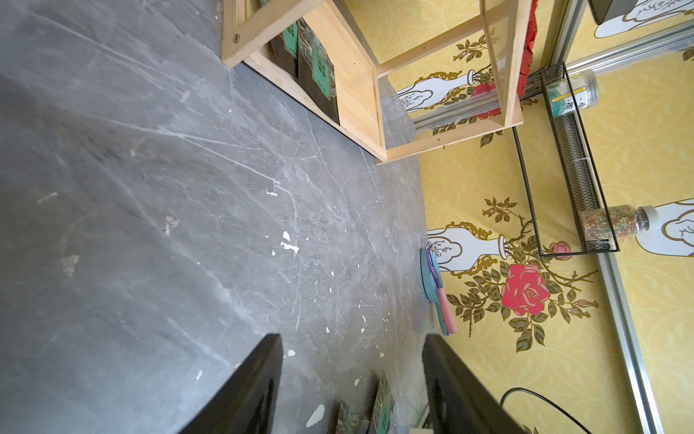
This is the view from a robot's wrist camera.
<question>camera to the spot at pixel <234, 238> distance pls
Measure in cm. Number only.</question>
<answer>18</answer>
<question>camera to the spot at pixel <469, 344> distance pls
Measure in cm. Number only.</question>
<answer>70</answer>
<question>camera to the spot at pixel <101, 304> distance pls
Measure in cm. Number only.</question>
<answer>12</answer>
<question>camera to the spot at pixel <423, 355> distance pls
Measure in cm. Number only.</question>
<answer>9</answer>
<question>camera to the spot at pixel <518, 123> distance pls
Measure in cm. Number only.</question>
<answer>34</answer>
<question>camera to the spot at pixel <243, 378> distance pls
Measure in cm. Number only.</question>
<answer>7</answer>
